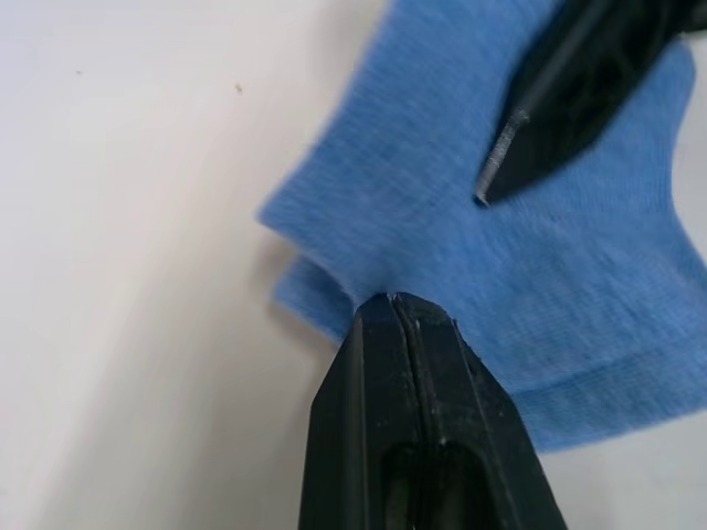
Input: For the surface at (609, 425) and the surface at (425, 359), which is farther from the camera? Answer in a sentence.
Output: The surface at (609, 425) is farther.
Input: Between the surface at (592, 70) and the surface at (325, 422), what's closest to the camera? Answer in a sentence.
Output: The surface at (325, 422) is the nearer one.
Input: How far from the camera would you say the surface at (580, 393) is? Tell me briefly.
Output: Maybe 9.4 centimeters.
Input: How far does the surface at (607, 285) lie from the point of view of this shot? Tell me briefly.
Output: 9.9 centimeters, roughly.
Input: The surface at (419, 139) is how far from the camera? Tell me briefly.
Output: Roughly 9.8 centimeters from the viewpoint.
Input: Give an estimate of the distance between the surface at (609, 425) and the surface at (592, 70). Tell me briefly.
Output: About 8.1 centimeters, straight-line.
